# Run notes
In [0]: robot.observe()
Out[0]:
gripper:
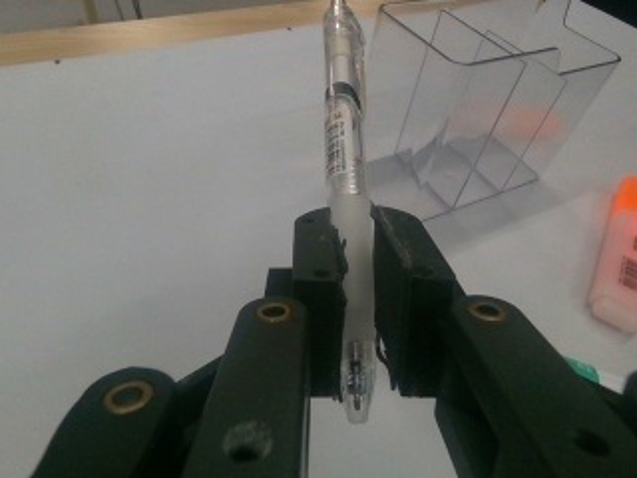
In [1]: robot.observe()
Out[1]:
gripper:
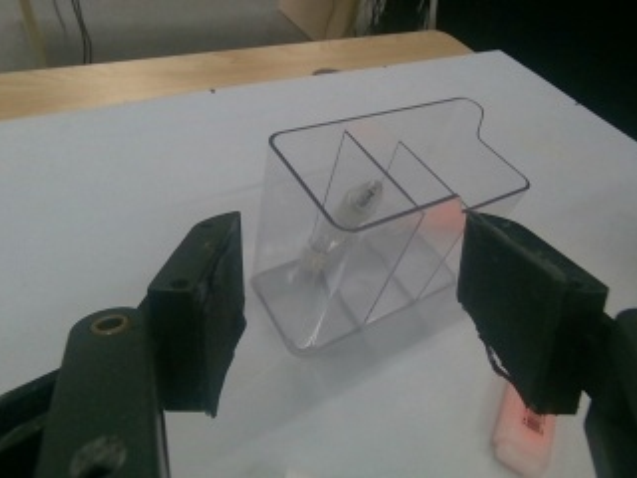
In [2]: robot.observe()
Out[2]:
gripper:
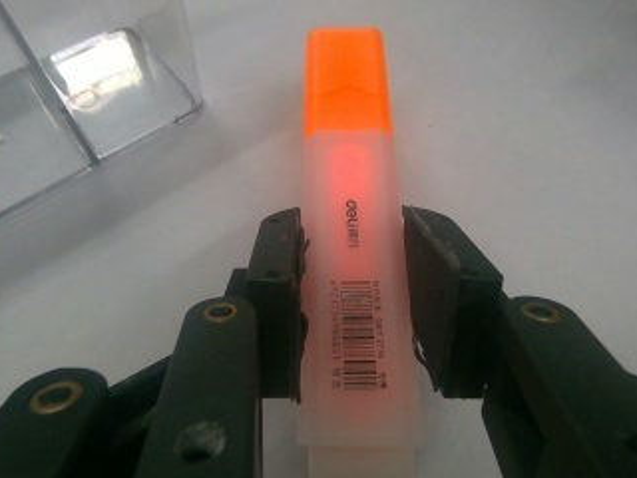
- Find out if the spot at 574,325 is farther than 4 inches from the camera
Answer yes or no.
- No.
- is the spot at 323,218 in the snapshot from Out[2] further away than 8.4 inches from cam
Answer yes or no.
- No.
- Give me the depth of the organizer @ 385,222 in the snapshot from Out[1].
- 6.4 inches.
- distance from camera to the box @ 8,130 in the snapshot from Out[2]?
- 5.5 inches.
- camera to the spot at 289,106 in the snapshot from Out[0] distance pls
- 12.7 inches.
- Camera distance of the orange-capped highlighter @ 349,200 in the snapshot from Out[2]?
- 3.5 inches.
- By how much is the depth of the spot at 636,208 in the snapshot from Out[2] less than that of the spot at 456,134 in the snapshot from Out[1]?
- 4.2 inches.
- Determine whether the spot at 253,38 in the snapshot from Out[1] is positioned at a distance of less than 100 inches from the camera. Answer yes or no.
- Yes.
